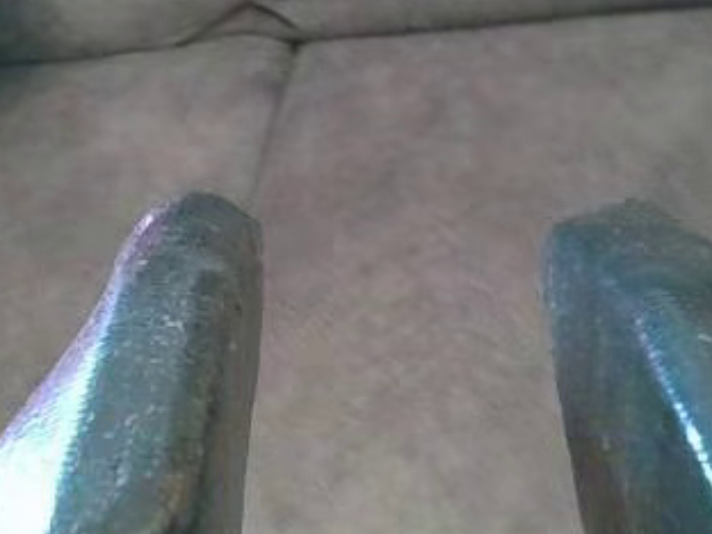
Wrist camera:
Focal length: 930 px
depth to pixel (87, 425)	6.2 cm
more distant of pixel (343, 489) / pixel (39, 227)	pixel (39, 227)
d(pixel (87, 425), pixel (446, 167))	40.0 cm
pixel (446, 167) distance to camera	45.3 cm
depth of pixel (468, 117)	47.4 cm
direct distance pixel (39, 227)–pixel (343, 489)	22.2 cm
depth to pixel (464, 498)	35.3 cm
